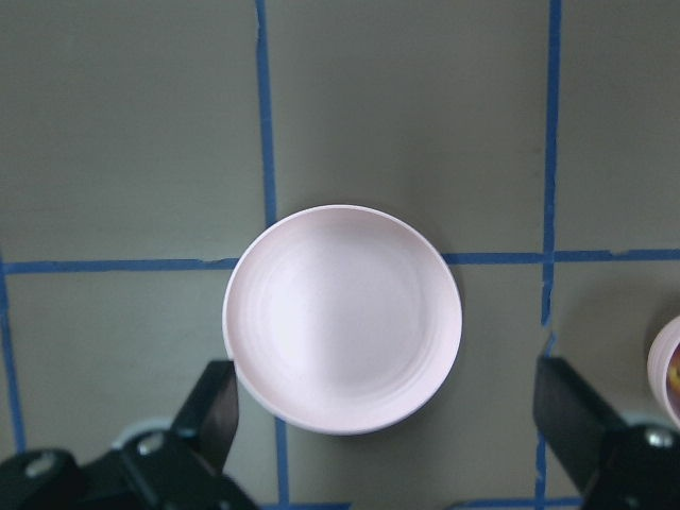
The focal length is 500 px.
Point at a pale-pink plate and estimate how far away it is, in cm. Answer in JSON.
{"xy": [343, 316], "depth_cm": 43.4}
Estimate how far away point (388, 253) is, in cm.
42.3
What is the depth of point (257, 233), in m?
0.43
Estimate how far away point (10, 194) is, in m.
0.42
